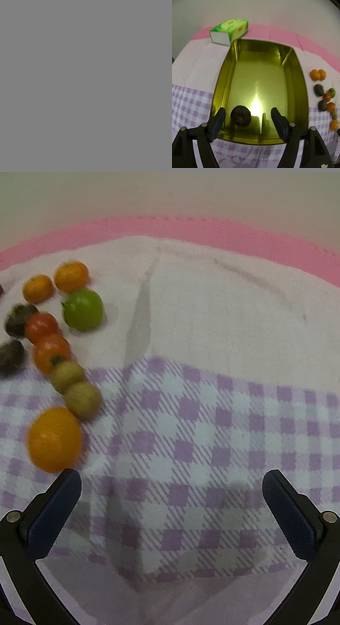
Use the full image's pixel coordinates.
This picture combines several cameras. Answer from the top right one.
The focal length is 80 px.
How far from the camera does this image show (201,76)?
183 millimetres

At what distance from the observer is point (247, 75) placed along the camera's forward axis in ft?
0.651

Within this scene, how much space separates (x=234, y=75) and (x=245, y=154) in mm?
191

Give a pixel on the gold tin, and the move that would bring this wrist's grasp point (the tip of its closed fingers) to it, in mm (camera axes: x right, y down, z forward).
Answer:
(302,82), offset (119, -45, 31)

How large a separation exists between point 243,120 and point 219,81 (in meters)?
0.083

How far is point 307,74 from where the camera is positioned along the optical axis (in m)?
0.227

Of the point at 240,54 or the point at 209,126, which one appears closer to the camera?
the point at 209,126

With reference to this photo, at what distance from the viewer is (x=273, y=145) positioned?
5.12 inches

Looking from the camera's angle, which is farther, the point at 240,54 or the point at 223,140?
the point at 240,54

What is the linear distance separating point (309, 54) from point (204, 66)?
1.356ft

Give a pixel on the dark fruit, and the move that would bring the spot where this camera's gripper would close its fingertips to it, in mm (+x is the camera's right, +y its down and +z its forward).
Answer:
(241, 115), offset (-13, 14, 2)

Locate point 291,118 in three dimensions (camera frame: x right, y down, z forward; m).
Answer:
(0.085, 0.078, 0.161)

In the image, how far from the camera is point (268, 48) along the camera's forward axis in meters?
0.222

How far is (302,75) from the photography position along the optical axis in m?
0.162

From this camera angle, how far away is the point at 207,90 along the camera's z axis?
0.169 meters

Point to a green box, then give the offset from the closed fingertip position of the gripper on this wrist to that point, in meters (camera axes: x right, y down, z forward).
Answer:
(229, 31), offset (-0.064, -0.205, 0.070)

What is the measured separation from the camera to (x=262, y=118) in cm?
15.6

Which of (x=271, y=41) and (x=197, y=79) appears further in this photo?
(x=271, y=41)

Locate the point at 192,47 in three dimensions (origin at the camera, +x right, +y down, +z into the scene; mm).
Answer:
(-275, -170, 243)

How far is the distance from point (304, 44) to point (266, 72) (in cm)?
30.9
